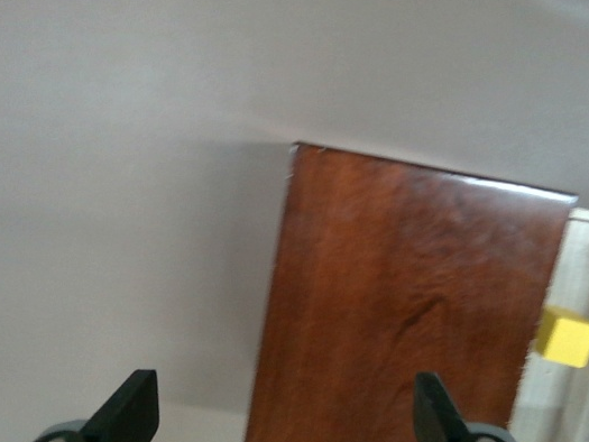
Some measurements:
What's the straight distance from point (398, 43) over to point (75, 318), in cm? 58.7 cm
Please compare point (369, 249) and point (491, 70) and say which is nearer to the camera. Closer: point (369, 249)
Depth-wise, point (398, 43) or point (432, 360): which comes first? The closer one is point (432, 360).
